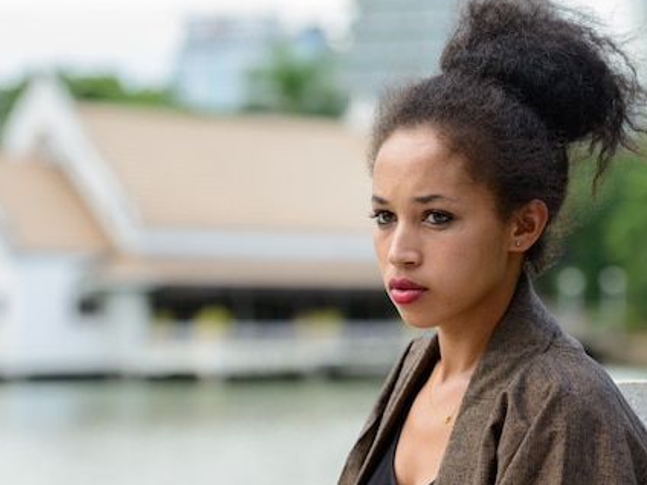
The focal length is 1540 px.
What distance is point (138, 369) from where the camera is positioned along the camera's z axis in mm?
30694

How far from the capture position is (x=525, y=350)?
1827mm

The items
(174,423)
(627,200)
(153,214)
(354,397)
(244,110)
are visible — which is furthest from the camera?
(244,110)

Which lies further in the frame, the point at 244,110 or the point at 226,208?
the point at 244,110

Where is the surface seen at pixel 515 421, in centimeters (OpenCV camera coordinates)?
(21, 20, 172)

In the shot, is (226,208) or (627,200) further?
(627,200)

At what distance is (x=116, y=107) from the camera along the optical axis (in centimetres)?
3500

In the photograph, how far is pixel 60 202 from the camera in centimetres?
3259

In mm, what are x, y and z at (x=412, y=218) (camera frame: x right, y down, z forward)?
(108, -28, 1864)

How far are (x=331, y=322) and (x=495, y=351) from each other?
30795 mm

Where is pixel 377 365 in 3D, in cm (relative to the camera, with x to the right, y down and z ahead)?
(113, 256, 3218)

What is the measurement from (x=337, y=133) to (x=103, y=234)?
741 centimetres

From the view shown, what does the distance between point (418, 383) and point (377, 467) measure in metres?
0.13

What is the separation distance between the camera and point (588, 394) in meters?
1.71

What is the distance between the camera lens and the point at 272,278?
1258 inches

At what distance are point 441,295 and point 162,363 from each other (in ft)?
94.9

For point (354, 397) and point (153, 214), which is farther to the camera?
point (153, 214)

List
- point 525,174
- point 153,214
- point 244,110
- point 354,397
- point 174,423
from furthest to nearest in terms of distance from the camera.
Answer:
1. point 244,110
2. point 153,214
3. point 354,397
4. point 174,423
5. point 525,174

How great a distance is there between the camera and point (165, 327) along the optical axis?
31127 millimetres

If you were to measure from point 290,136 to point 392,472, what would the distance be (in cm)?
3460

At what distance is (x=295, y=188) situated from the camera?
113 feet

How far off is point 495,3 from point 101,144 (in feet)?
103

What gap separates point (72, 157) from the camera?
110 feet
